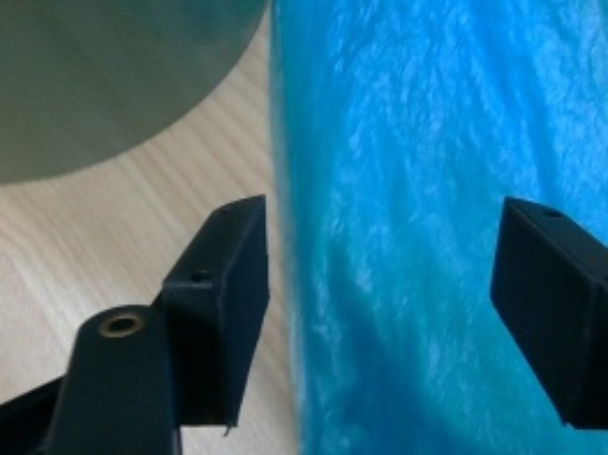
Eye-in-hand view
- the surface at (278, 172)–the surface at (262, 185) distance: 0.6 centimeters
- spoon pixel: spoon not found
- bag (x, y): (468, 169)
